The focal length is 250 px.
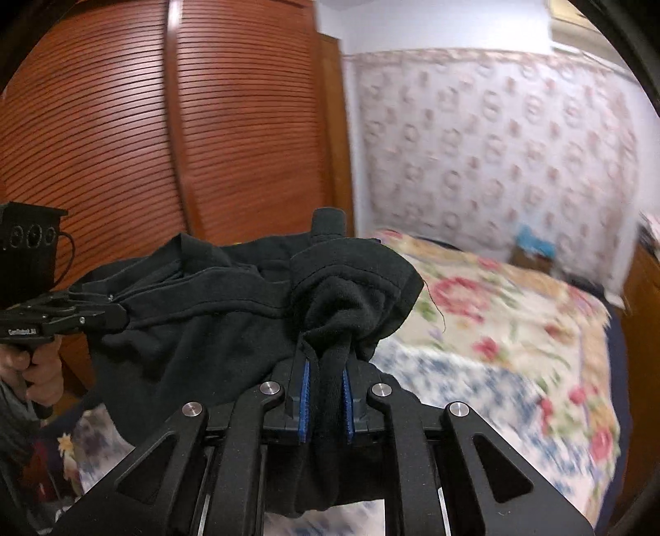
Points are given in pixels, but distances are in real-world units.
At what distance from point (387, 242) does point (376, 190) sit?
0.996 metres

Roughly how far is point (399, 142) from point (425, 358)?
5.693ft

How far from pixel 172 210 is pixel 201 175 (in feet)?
0.524

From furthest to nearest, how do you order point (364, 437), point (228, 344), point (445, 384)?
1. point (445, 384)
2. point (228, 344)
3. point (364, 437)

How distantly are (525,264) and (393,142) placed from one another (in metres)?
1.354

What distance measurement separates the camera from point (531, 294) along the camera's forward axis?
820mm

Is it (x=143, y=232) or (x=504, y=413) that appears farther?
(x=143, y=232)

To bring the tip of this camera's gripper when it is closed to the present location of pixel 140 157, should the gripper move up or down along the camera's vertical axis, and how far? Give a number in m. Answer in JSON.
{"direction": "up", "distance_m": 0.416}

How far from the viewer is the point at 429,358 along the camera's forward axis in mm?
647

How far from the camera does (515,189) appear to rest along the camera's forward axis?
1318 mm

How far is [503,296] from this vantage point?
85.1 cm

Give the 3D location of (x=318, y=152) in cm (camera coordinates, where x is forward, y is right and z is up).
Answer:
(113.9, -2.2, 58.8)

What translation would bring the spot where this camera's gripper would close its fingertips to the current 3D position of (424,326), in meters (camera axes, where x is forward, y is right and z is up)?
(0.658, 0.338, -0.141)

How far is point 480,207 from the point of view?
155.9 centimetres

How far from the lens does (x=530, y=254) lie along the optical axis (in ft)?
4.108

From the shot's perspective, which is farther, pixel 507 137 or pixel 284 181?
pixel 507 137

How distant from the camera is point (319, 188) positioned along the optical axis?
121.2cm

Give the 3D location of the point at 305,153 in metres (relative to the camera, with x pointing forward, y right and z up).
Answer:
(1.083, -0.082, 0.551)

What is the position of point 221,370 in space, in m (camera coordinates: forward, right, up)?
(0.119, -0.053, -0.051)

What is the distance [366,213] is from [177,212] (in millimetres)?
1821

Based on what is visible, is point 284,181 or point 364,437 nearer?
point 364,437

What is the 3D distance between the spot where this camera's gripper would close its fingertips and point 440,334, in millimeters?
741

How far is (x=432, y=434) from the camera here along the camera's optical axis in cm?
6.0

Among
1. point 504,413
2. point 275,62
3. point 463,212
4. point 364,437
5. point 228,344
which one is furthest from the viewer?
point 463,212

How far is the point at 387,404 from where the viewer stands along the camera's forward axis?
6.7 cm

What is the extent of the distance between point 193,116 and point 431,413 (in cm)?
95.4

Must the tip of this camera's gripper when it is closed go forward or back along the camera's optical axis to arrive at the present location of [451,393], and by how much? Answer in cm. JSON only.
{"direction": "forward", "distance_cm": 39.3}
